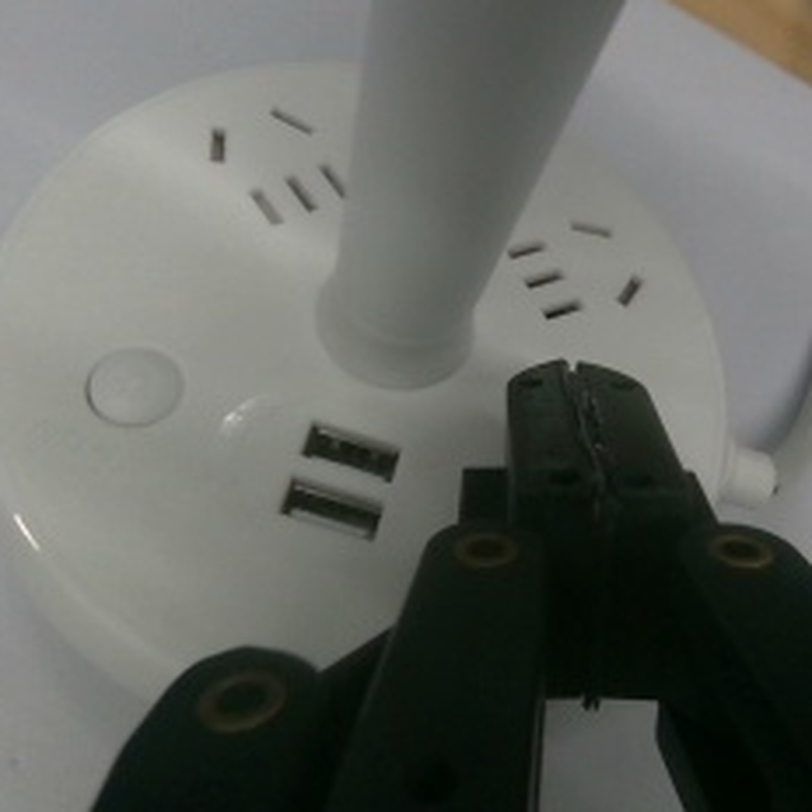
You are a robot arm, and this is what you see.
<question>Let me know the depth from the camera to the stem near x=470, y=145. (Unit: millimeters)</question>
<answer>62 mm from the camera.</answer>
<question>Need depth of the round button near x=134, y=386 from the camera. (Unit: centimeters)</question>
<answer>Around 10 cm.</answer>
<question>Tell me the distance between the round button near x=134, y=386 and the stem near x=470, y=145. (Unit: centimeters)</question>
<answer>That's roughly 6 cm.</answer>
